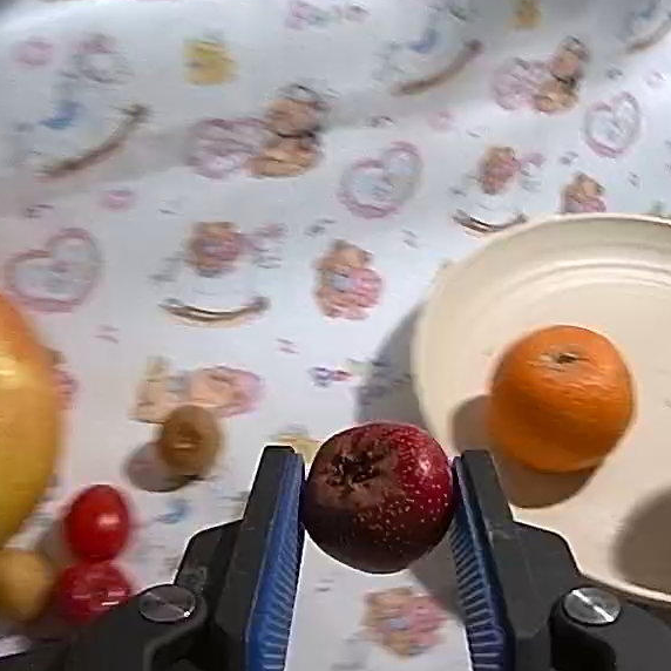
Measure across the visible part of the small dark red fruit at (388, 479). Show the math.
Physical size ≈ 2.5 cm
Opposite edges: (346, 564), (415, 426)
Apparent size = √((415 − 346)² + (564 − 426)²) = 154 px
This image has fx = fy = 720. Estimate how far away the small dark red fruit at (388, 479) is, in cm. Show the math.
Distance from the camera = focal length × physical size ÷ apparent size = 720 × 2.5 ÷ 154 = 11.7 cm
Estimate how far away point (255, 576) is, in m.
0.08
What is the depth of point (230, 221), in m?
0.26
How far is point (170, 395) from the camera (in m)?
0.26
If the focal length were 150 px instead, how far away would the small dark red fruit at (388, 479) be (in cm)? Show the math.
Distance from the camera = focal length × physical size ÷ apparent size = 150 × 2.5 ÷ 154 = 2.4 cm
